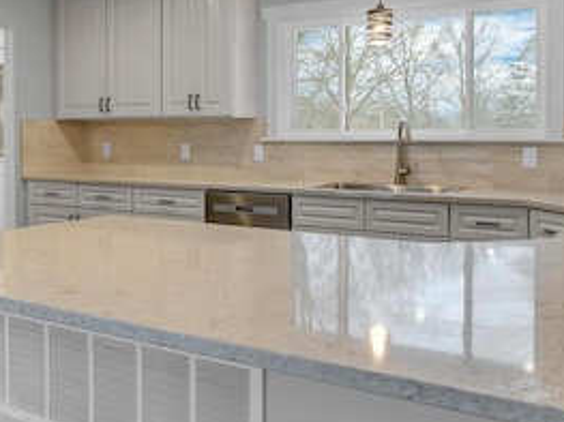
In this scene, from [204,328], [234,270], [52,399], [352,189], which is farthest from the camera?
[352,189]

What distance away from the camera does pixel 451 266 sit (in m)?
1.46

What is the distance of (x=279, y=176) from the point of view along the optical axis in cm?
468

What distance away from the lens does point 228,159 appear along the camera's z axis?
4876 millimetres

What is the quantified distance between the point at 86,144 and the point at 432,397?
201 inches

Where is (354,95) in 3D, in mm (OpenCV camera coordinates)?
(465, -765, 4441)

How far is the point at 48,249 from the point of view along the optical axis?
159cm

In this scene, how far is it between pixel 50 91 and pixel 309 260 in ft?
14.0

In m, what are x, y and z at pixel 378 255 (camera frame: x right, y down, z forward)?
(0.21, 0.10, 1.55)

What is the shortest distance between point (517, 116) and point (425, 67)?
62cm

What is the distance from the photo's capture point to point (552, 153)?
12.8 ft

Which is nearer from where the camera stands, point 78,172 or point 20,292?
point 20,292

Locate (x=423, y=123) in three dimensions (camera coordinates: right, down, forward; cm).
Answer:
(86, -55, 424)

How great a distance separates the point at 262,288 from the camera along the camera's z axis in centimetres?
124

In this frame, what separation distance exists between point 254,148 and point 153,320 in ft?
12.4

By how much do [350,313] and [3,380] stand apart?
1095 millimetres

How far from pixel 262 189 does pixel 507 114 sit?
58.2 inches

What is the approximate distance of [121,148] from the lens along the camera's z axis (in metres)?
5.35

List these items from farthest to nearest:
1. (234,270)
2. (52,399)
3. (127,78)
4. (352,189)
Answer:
(127,78)
(352,189)
(52,399)
(234,270)

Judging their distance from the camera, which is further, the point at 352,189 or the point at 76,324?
the point at 352,189

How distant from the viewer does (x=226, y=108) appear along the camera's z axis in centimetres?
445

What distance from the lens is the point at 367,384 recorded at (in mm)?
837

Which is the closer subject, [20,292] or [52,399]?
[20,292]
